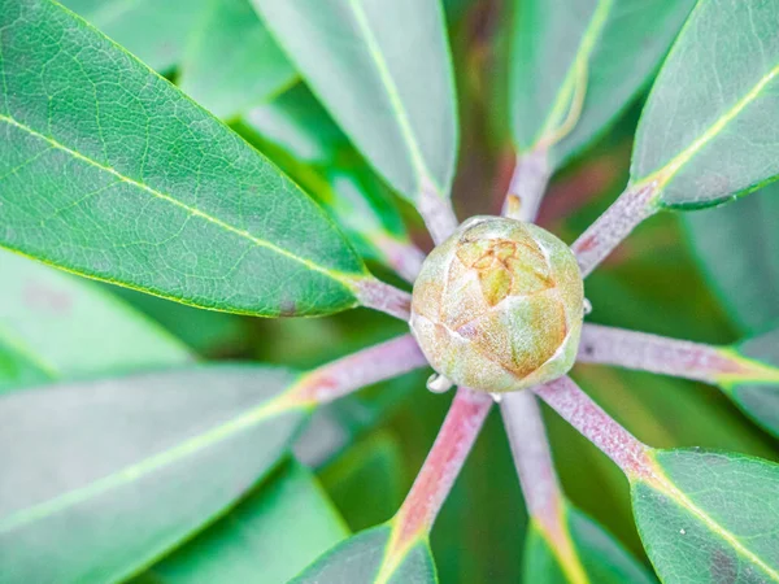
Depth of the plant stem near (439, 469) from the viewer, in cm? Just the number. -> 11.2
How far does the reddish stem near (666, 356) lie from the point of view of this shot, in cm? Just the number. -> 11.5
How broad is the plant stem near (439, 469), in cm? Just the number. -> 0.3
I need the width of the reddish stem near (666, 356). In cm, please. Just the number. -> 0.3
